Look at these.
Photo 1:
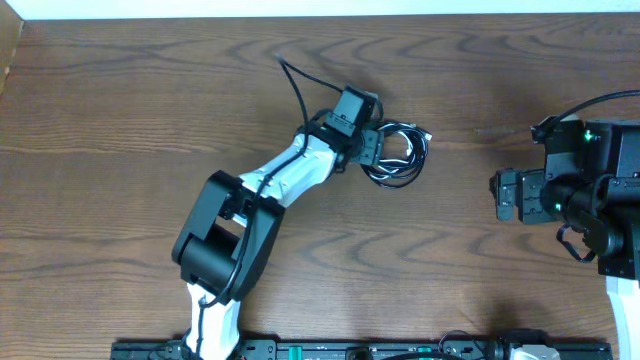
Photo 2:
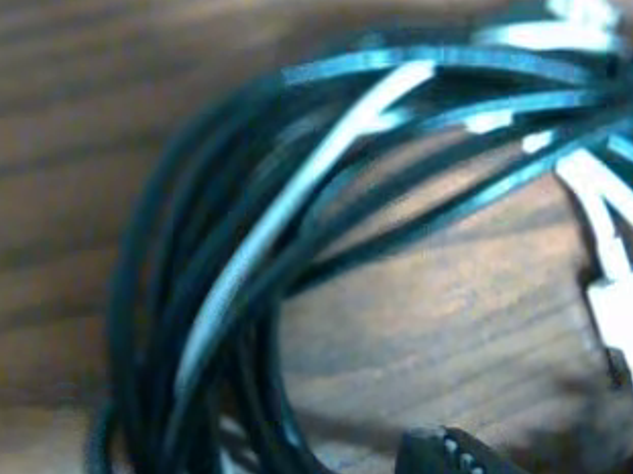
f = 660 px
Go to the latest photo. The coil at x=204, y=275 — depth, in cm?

11.5 cm or so.

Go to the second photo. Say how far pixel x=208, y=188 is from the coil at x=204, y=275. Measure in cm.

Close to 1.7 cm.

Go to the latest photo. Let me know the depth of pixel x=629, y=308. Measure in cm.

The camera is 15.5 cm from pixel x=629, y=308.

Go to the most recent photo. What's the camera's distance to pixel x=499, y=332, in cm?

15.0 cm.

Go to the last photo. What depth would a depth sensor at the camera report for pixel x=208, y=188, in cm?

12.2 cm.

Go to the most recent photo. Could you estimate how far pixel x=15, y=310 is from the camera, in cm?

Its depth is about 11.5 cm.

